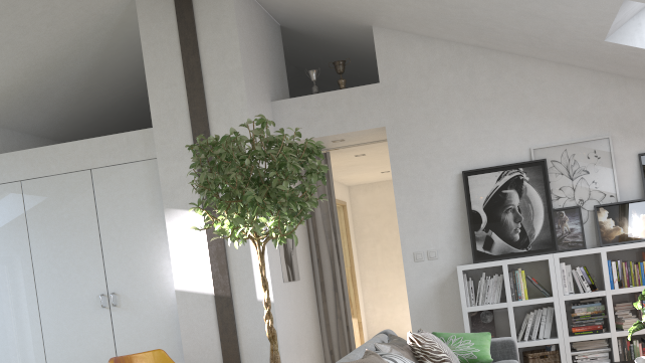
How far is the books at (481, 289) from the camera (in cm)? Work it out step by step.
Opposite edges: (482, 272), (480, 305)
Real size ≈ 27.1 cm
Size in the image = √((482 - 480)² + (305 - 272)²) = 33 px
Focal length ≈ 890 px
Depth = focal length × real size / size in the image = 890 × 27.1 / 33 = 730.9 cm
